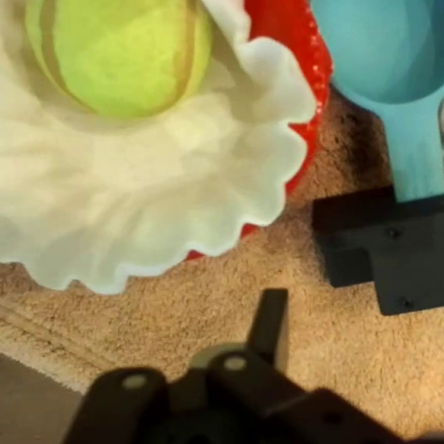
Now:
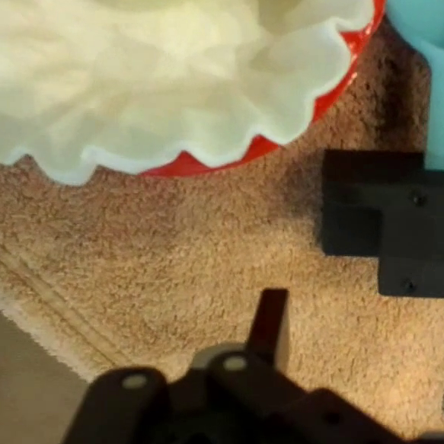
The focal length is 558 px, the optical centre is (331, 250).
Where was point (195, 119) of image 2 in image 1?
[196, 217]
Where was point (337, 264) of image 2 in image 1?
[347, 292]
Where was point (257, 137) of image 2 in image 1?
[245, 225]
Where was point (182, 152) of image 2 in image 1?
[190, 251]
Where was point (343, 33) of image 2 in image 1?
[295, 127]
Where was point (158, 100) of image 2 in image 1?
[164, 205]
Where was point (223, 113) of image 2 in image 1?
[216, 208]
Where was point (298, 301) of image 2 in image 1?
[320, 331]
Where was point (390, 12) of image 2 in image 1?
[337, 83]
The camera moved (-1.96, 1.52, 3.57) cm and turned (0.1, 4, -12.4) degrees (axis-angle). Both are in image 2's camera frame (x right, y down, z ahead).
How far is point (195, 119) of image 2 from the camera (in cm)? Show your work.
Same point in image 1: (196, 217)
Lens distortion: small
Without the rotation = (196, 217) rotated by (-0.1, -4, 12.4) degrees = (165, 184)
Disparity in y = 184 − 119 = 65 px
Pixels from centre = 184 − 250 = -66 px
Depth = (focal length × move down − pixels from centre × move ahead) ÷ disparity = (558 × 1.52 − (-66) × 3.57) ÷ 65 = (848.16 − (-235.62)) ÷ 65 = 1083.78 ÷ 65 = 16.7 cm
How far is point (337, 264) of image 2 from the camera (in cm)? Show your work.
Same point in image 1: (347, 292)
Lens distortion: small
Without the rotation = (347, 292) rotated by (-0.1, -4, 12.4) degrees = (299, 291)
Disparity in x = 299 − 337 = -38 px
Pixels from centre = 299 − 331 = -32 px
Depth = (focal length × move right − pixels from centre × move ahead) ÷ disparity = (558 × (-1.96) − (-32) × 3.57) ÷ (-38) = (-1093.68 − (-114.24)) ÷ (-38) = -979.44 ÷ (-38) = 25.8 cm
